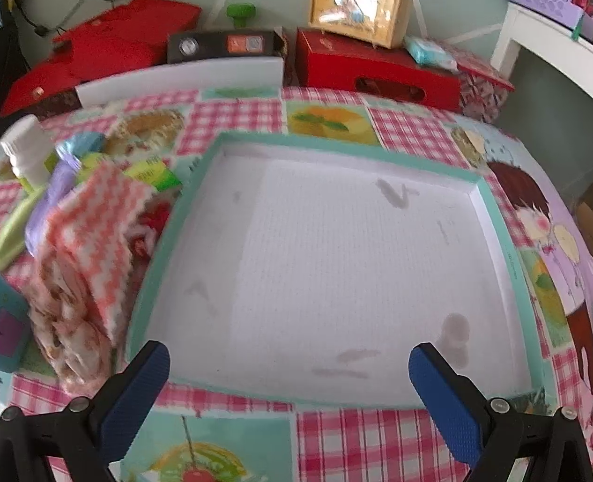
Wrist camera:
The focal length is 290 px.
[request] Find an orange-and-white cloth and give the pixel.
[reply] (94, 233)
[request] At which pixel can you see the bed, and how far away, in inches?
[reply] no bed in this image
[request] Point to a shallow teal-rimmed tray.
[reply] (494, 212)
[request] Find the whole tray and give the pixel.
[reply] (188, 191)
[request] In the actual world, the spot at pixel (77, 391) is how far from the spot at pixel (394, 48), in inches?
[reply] 30
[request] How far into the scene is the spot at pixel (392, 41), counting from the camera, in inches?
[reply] 19
